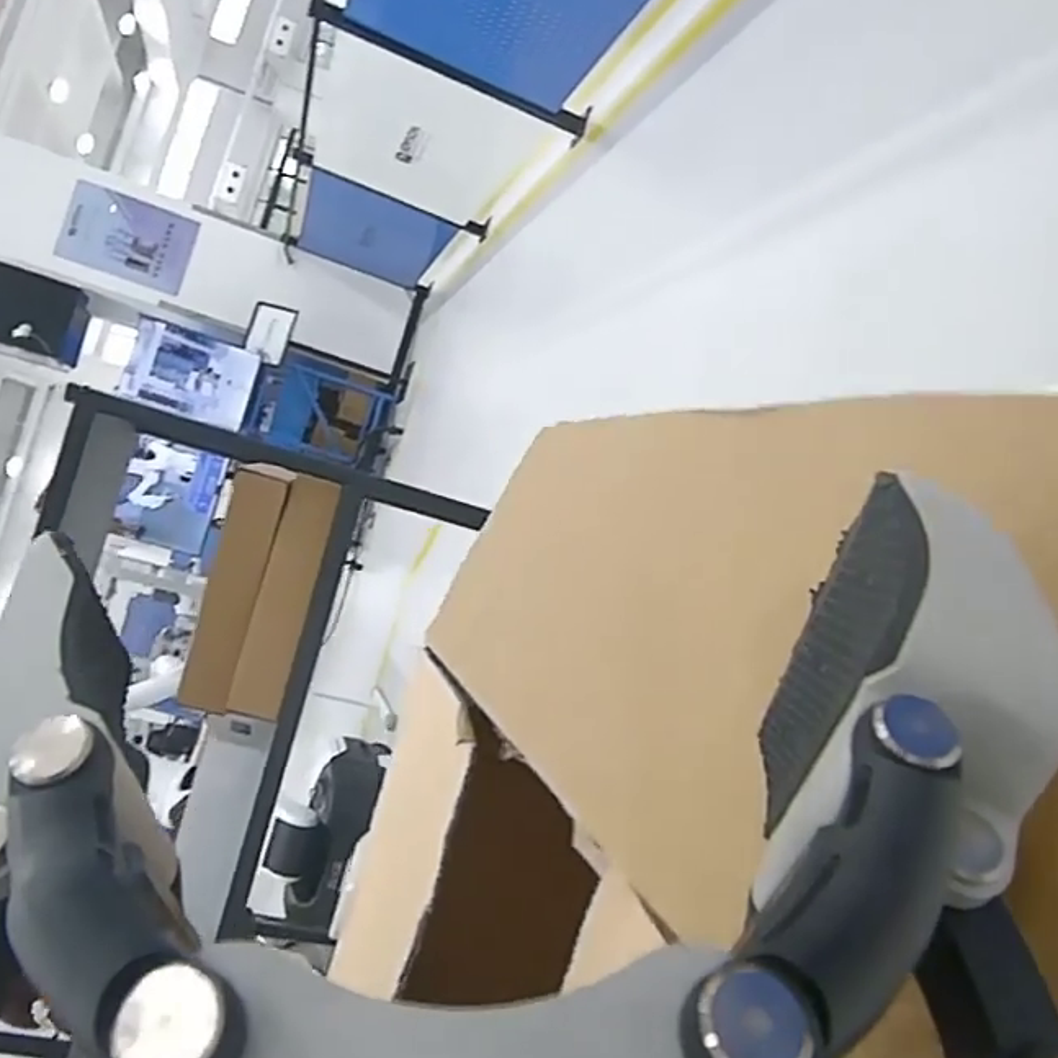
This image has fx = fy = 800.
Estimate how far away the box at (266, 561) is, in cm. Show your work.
Real size: about 27.9 cm
Edge pixels: (229, 713), (289, 473)
Size in pixels = sqrt((289 - 229)^2 + (713 - 473)^2) = 247 px
Depth = focal length * real size / size in pixels = 800 * 27.9 / 247 = 90.4 cm
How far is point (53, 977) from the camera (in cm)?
6.3
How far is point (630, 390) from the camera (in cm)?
203.8
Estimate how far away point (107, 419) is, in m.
0.919
